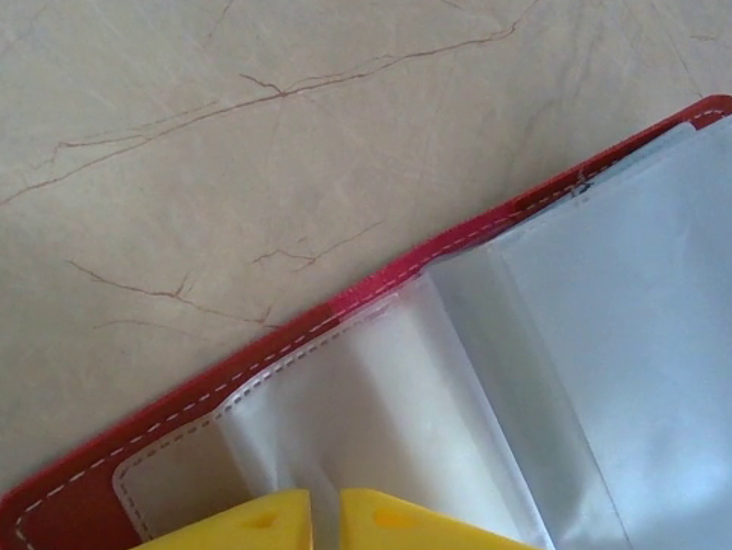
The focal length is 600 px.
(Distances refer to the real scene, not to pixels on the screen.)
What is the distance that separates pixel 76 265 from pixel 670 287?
3.84 inches

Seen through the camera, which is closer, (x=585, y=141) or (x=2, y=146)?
(x=2, y=146)

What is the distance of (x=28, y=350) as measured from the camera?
0.079 m

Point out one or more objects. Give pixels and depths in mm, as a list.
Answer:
- stitched red cover (343,311): 105 mm

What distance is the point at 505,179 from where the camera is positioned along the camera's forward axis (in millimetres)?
129

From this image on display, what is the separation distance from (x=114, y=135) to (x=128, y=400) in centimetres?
4.0

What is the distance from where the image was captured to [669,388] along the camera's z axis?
4.26 inches

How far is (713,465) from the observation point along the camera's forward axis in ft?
0.362

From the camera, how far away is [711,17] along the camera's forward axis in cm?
17.7

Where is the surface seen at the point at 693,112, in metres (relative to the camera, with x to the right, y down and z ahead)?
(0.087, -0.043, 0.166)

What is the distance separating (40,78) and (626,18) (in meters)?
0.139

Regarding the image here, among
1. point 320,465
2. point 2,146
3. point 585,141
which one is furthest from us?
point 585,141

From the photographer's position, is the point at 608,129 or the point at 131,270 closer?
the point at 131,270

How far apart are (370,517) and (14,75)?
0.259 feet

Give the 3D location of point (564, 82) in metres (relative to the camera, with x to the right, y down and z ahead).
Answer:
(0.045, -0.044, 0.142)

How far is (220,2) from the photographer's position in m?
0.099

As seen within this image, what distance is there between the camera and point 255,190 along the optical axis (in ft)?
0.325

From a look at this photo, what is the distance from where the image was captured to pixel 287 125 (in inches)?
4.07
